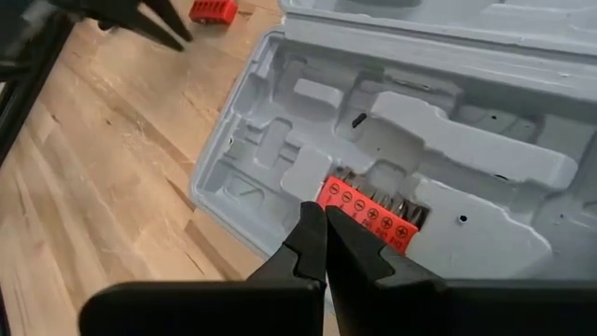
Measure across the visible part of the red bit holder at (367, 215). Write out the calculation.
Actual size ≈ 4.8 cm
Edges: (323, 187), (410, 239)
Size in the image = √((410 - 323)² + (239 - 187)²) = 101 px
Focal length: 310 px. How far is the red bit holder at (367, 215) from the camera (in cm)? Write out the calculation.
Depth = focal length · actual size / size in the image = 310 · 4.8 / 101 = 14.7 cm
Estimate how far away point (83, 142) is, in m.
0.33
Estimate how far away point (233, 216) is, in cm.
17.8
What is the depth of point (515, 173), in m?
0.12
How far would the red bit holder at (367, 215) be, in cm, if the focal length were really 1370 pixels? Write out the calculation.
Depth = focal length · actual size / size in the image = 1370 · 4.8 / 101 = 65.1 cm
